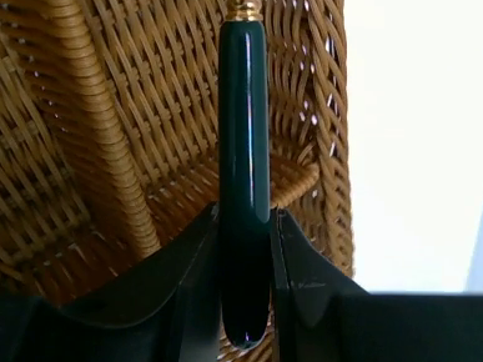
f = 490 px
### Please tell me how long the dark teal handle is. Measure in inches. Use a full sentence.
The estimated length of the dark teal handle is 3.2 inches.

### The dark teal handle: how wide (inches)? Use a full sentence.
The dark teal handle is approximately 0.5 inches in width.

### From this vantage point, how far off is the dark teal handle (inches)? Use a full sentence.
In this image, the depth of the dark teal handle is roughly 4.7 inches.

